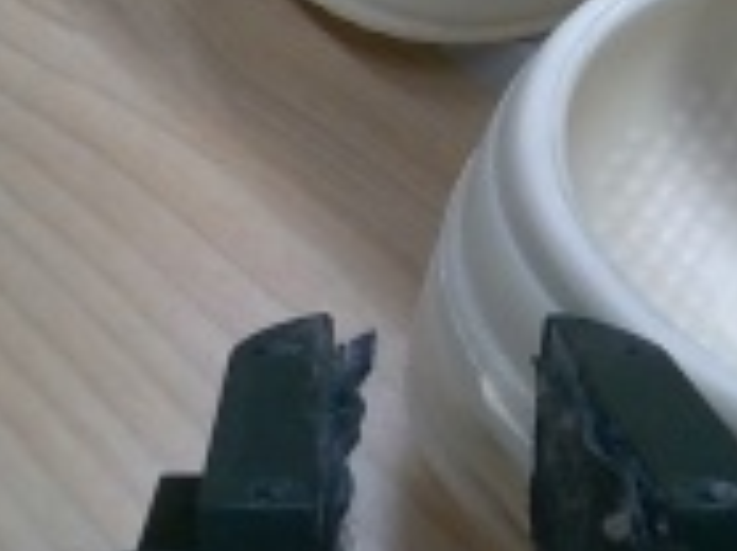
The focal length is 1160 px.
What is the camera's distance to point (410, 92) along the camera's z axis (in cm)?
21.2

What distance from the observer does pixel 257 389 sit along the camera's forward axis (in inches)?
3.56

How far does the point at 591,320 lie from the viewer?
0.106 meters

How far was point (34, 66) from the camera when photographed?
21.0 cm

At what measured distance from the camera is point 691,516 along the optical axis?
2.89 inches

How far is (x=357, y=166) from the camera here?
0.658 ft

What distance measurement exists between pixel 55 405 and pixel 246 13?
0.293 ft

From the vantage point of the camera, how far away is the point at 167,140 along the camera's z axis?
0.201 metres

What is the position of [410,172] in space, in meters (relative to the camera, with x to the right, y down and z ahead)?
(0.007, -0.017, 0.200)

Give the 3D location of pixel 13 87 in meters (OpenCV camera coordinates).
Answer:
(-0.063, -0.033, 0.207)

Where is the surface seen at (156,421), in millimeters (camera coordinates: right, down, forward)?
(-31, 22, 169)

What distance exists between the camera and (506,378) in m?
0.130

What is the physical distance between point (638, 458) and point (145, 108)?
0.475 feet

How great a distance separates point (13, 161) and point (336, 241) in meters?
0.057

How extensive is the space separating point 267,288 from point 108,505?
44mm

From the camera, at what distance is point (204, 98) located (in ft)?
0.683
